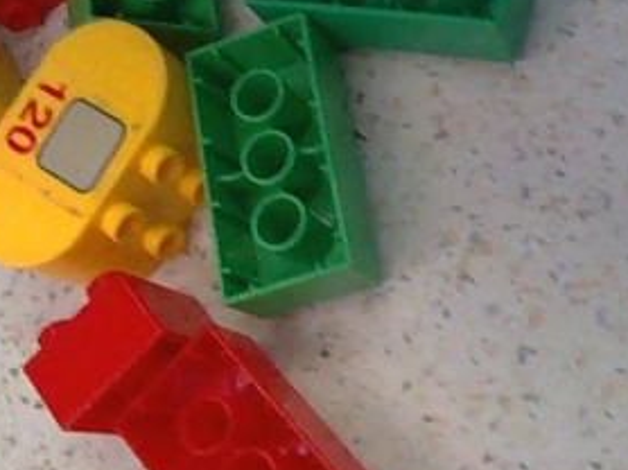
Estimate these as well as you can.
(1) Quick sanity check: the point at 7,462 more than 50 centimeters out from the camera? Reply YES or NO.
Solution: NO.
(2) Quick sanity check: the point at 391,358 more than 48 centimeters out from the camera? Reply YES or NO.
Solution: NO.
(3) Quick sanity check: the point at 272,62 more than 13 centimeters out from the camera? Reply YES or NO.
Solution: YES.
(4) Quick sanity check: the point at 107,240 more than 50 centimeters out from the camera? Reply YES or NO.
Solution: NO.
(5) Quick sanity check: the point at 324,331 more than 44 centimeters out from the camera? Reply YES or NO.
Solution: NO.
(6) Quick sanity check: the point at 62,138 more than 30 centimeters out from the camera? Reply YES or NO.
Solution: NO.
